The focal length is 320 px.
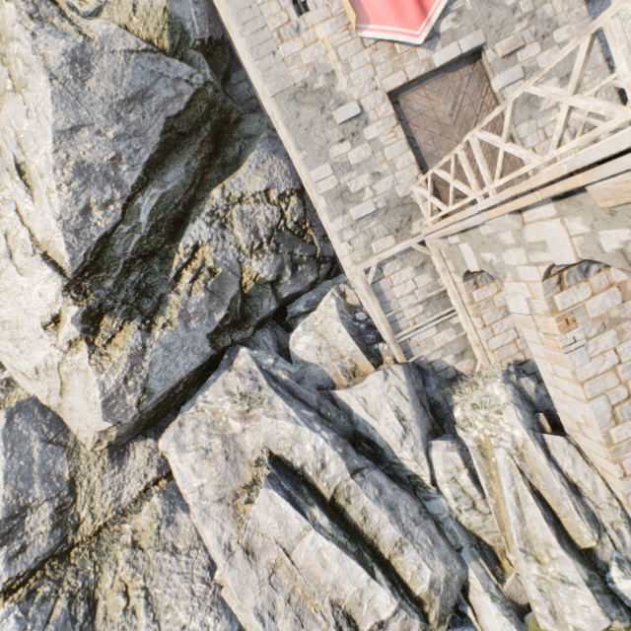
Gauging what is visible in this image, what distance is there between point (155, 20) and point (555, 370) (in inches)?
620

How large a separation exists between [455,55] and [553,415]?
10045 mm

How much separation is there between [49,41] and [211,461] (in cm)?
1278

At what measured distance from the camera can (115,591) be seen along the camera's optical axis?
791cm

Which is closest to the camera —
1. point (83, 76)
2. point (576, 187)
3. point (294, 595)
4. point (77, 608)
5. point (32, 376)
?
point (576, 187)

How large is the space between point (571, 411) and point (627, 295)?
2.67 metres

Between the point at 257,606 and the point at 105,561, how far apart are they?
4.35 m

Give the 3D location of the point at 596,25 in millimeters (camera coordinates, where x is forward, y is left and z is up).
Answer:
(3102, -2767, 2854)

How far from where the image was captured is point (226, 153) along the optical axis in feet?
36.3

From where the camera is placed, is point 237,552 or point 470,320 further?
point 470,320

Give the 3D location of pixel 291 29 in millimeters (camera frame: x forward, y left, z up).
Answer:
(8742, 669, 7936)

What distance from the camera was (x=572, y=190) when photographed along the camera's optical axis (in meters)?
4.45

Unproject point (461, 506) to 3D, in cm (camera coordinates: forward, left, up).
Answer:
(774, -359, -468)

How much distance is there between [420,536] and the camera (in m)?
7.16

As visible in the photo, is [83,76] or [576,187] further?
[83,76]

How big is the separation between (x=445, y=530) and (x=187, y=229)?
1072 cm

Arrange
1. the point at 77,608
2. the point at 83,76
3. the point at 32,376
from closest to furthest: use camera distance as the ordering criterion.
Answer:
the point at 77,608
the point at 83,76
the point at 32,376

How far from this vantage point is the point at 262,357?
9672 millimetres

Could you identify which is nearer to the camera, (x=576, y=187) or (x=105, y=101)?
(x=576, y=187)

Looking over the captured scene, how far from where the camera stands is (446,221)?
297 inches

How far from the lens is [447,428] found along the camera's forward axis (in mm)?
9312

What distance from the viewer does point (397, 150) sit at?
9.13 metres

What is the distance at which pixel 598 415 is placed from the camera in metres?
6.23
